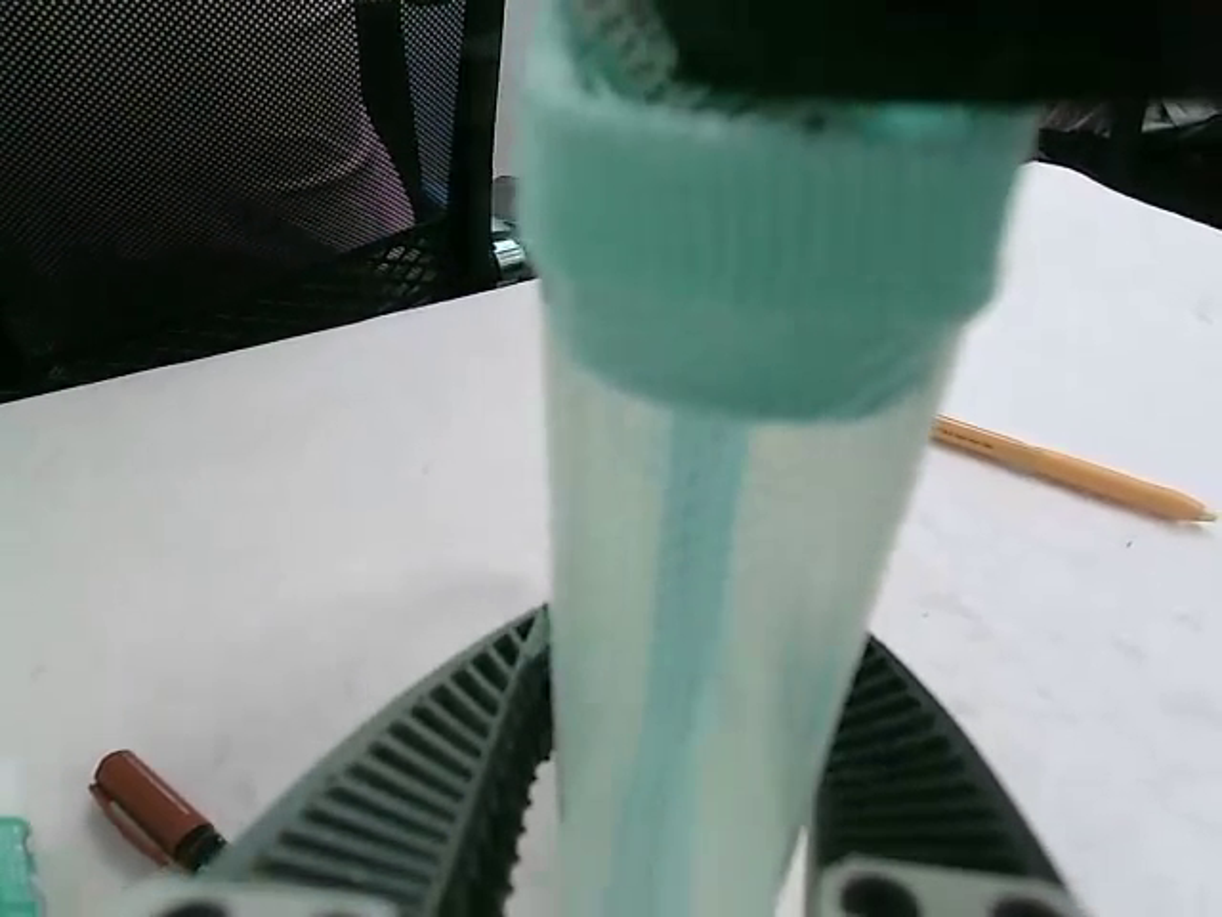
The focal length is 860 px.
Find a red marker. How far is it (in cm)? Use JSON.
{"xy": [153, 807], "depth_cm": 22.2}
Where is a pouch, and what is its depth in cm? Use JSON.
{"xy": [734, 574], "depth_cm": 8.2}
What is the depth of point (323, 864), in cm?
7.7
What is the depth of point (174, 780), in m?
0.243
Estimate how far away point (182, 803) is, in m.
0.225
